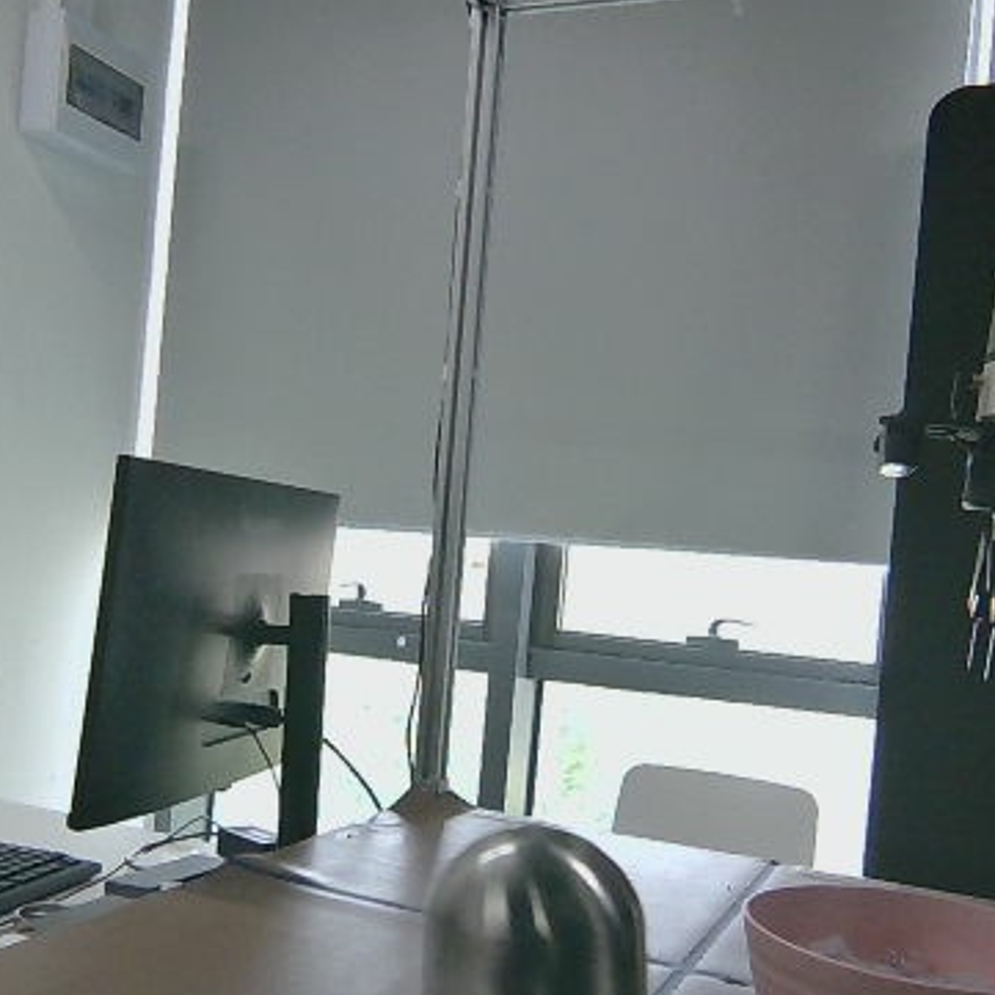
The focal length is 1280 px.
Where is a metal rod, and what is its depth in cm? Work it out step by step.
Position in the image: (483, 20)
Opposite edges: (428, 786), (490, 9)
Span in pixels = sqrt((490 - 428)**2 + (786 - 9)**2) = 779 px
Actual span ~ 88.7 cm
Depth = focal length * actual span / span in pixels = 1280 * 88.7 / 779 = 145.7 cm
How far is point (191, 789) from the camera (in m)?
1.244
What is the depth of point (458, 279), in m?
1.486
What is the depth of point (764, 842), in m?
2.187
